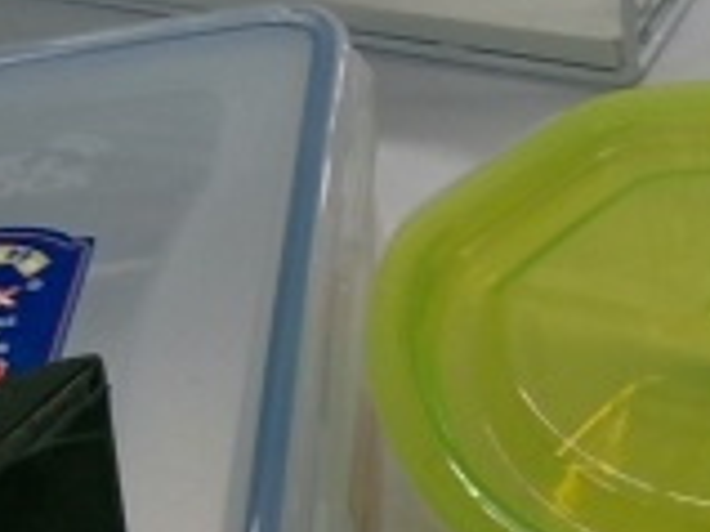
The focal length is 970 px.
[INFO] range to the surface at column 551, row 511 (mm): 123
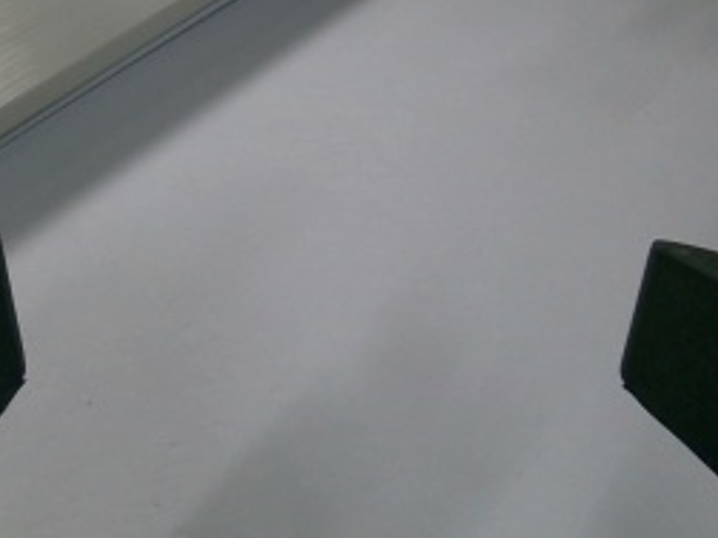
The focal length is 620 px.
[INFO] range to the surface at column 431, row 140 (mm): 224
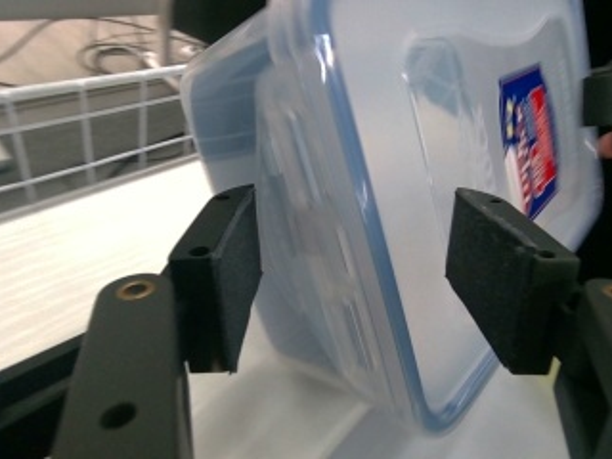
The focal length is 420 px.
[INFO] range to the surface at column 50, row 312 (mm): 349
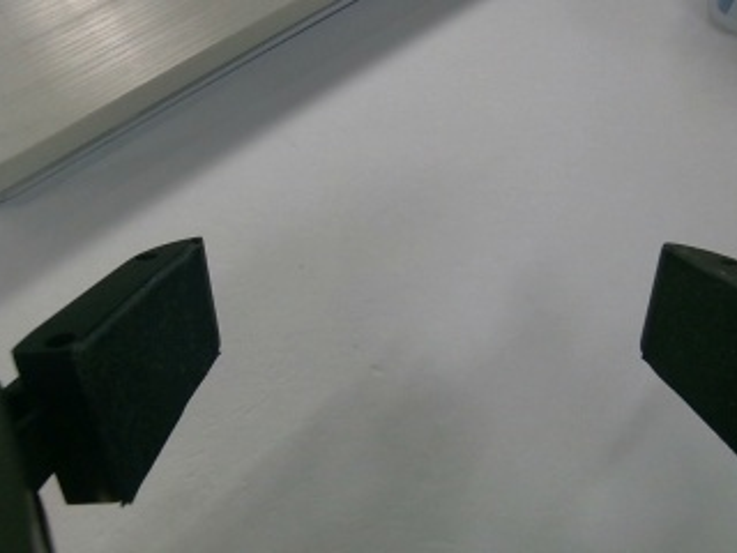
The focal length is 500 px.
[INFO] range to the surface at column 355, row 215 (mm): 172
